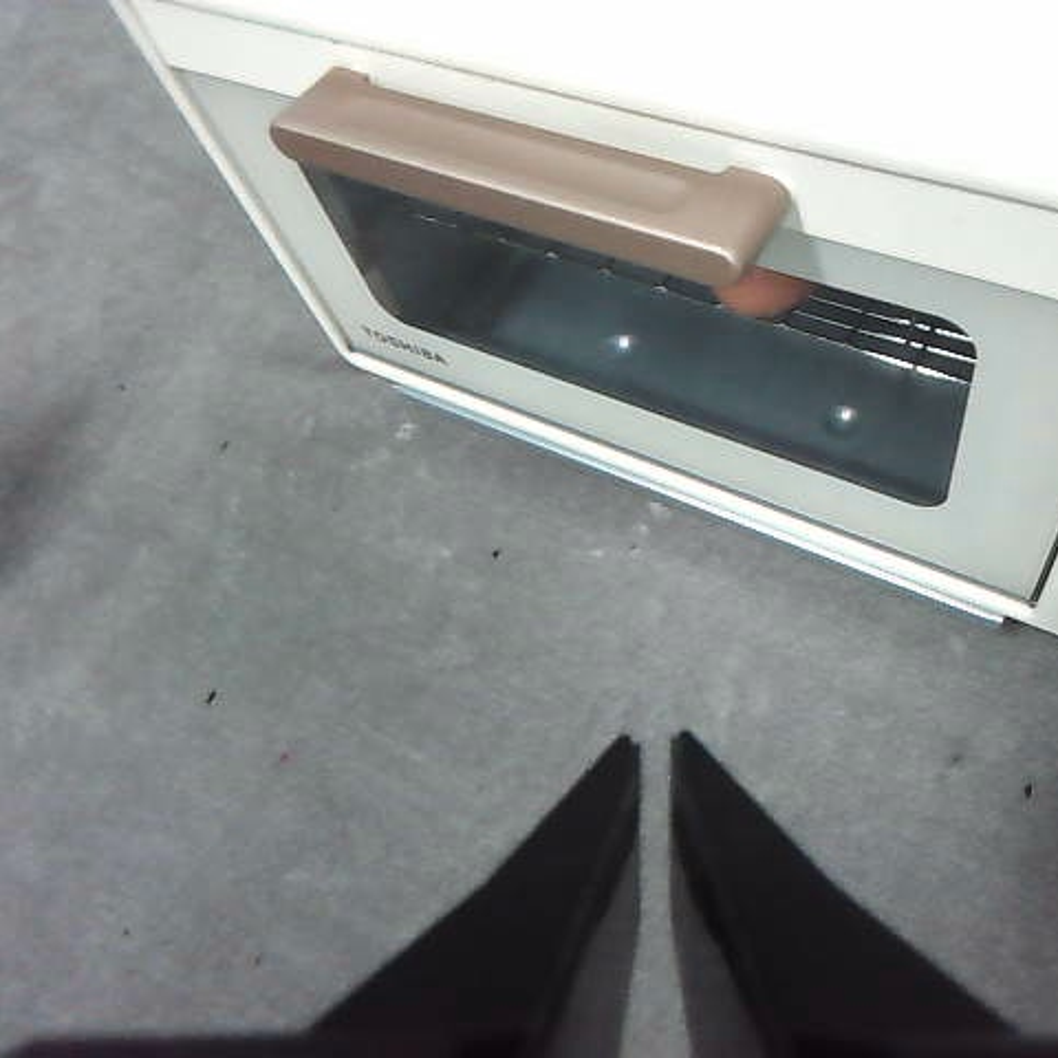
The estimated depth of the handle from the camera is 23 cm.
